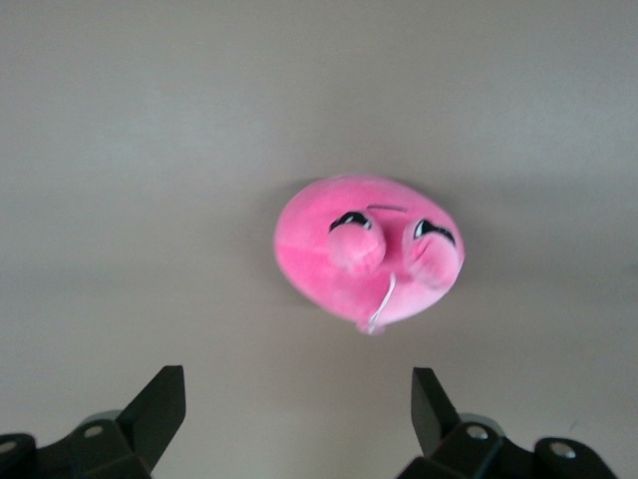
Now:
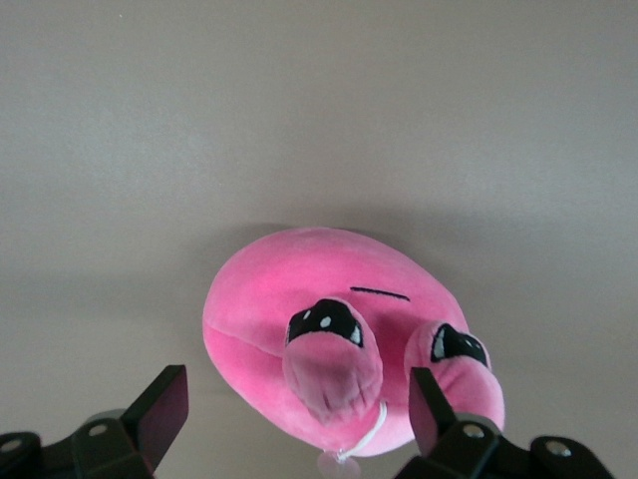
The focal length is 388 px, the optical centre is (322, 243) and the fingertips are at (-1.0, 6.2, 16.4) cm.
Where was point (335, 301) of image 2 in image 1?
[356, 212]
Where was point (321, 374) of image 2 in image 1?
[346, 245]
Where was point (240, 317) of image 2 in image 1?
[299, 233]
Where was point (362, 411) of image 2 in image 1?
[371, 265]
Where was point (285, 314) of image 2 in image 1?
[327, 225]
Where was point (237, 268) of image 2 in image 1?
[294, 205]
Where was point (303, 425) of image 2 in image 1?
[345, 301]
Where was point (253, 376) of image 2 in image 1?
[310, 269]
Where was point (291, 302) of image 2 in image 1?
[330, 218]
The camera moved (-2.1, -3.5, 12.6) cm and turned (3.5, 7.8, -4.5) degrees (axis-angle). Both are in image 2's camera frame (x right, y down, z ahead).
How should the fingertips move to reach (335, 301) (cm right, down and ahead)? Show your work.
In image 1: (356, 212)
Lens distortion: small
Without the rotation = (356, 212) rotated by (-3.5, -7.8, 4.5) degrees = (304, 237)
Parallax in y = 237 − 301 = -64 px
Pixels from centre = 237 − 243 = -6 px
Depth = (focal length × move down − pixels from centre × move ahead) ÷ parallax = (388 × (-3.5) − (-6) × 12.6) ÷ (-64) = (-1358 − (-75.6)) ÷ (-64) = -1282.4 ÷ (-64) = 20.0 cm
Right of the camera = (x − centre x) × depth ÷ focal length = (335 − 322) × 20.0 ÷ 388 = 0.7 cm
Down from the camera = (y − centre y) × depth ÷ focal length = (301 − 243) × 20.0 ÷ 388 = 3.0 cm
Offset = (right, down, depth) − fingertips = (0.7, 3.0, 20.0) − (-1.0, 6.2, 16.4) = (1.7, -3.2, 3.6) cm
Would the fingertips close on that exact spot? no
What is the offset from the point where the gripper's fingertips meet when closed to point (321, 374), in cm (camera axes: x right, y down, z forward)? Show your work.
In image 1: (346, 245)
Lens distortion: small
Without the rotation = (346, 245) rotated by (-3.5, -7.8, 4.5) degrees = (292, 269)
Parallax in y = 269 − 374 = -105 px
Pixels from centre = 269 − 243 = 26 px
Depth = (focal length × move down − pixels from centre × move ahead) ÷ parallax = (388 × (-3.5) − 26 × 12.6) ÷ (-105) = (-1358 − 327.6) ÷ (-105) = -1685.6 ÷ (-105) = 16.1 cm
Right of the camera = (x − centre x) × depth ÷ focal length = (321 − 322) × 16.1 ÷ 388 = 0.0 cm
Down from the camera = (y − centre y) × depth ÷ focal length = (374 − 243) × 16.1 ÷ 388 = 5.4 cm
Offset = (right, down, depth) − fingertips = (0.0, 5.4, 16.1) − (-1.0, 6.2, 16.4) = (1.0, -0.8, -0.3) cm
Would the fingertips close on that exact spot? yes
